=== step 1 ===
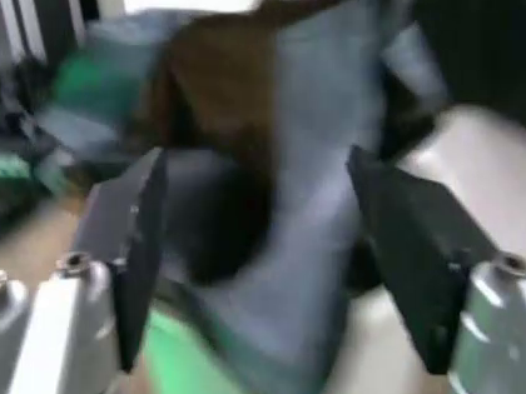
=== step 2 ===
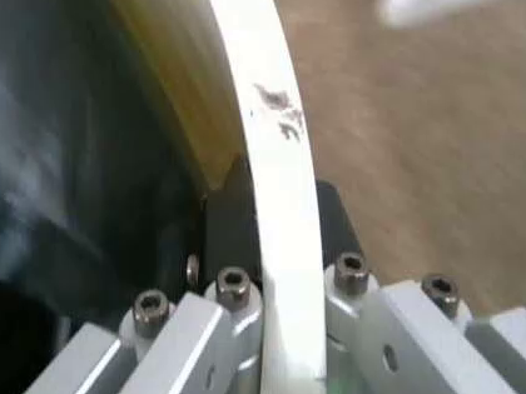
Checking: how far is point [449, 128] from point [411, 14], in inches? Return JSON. {"estimate_in": 4.4}
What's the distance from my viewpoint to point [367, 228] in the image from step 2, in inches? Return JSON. {"estimate_in": 15.6}
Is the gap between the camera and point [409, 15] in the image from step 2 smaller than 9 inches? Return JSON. {"estimate": false}
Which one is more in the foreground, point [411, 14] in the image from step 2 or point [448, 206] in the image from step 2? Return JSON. {"estimate": "point [448, 206] in the image from step 2"}
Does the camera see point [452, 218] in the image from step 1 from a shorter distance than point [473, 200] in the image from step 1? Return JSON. {"estimate": true}
